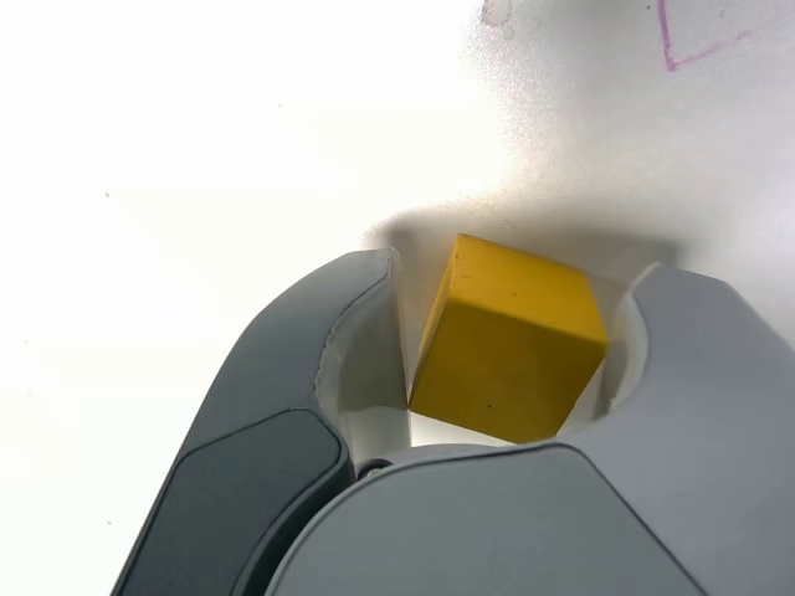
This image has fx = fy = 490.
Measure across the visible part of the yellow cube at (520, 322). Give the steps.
Physical size ~ 5.3 cm
Edges: (486, 433), (541, 257)
Size in the image = sqrt((541 - 486)**2 + (433 - 257)**2) = 184 px
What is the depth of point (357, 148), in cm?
13.8
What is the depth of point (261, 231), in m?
0.158
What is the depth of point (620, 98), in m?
0.120
